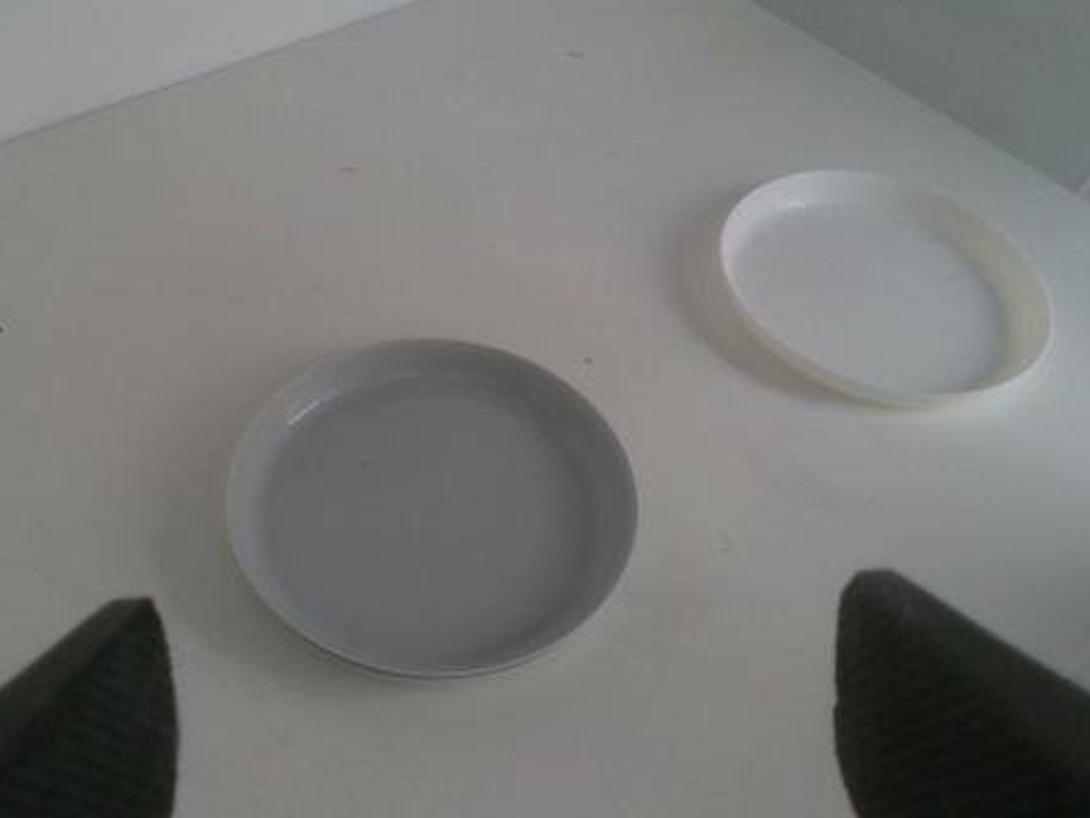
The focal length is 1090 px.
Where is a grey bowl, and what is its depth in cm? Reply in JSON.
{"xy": [428, 505], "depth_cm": 50.0}
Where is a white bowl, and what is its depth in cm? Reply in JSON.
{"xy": [883, 285], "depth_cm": 63.7}
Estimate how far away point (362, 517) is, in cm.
49.2
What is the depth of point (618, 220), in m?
0.666
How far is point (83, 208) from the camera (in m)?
0.633
